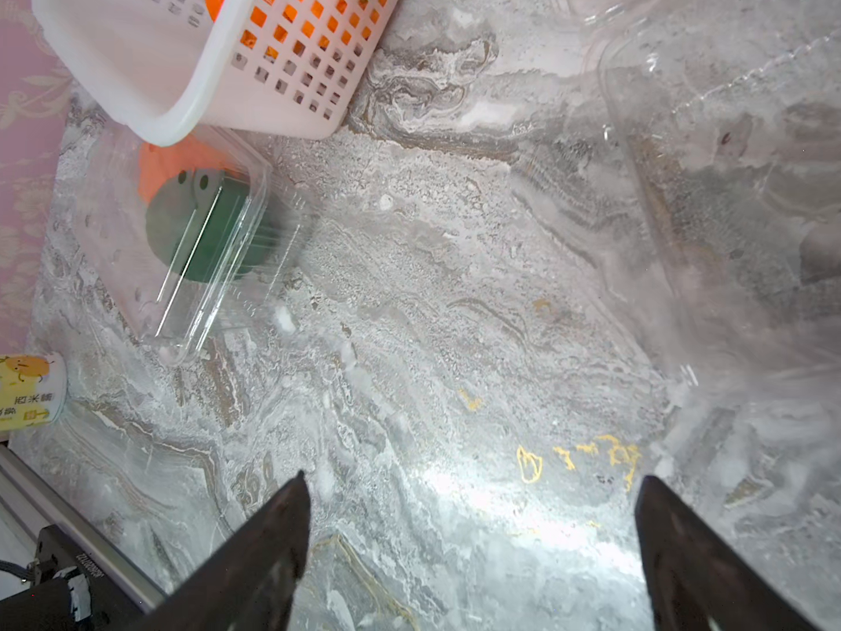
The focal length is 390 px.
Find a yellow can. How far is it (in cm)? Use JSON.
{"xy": [8, 389], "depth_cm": 39.3}
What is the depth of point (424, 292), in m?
0.234
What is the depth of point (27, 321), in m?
0.535
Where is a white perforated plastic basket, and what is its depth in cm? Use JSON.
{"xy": [263, 70], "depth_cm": 19.9}
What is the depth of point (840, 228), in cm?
15.1
